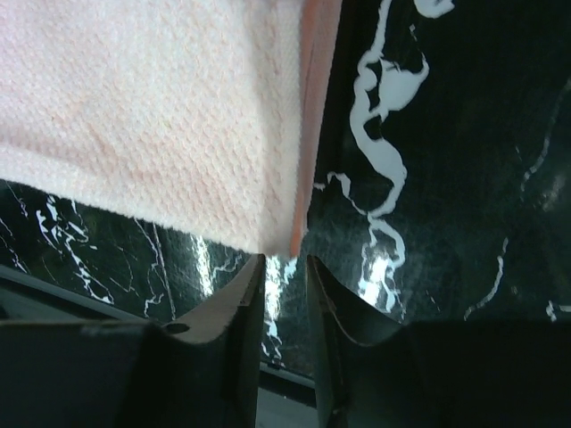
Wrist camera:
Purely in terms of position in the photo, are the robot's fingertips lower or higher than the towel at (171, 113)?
lower
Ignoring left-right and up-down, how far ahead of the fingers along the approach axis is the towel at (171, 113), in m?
about 0.04 meters
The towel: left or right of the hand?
left
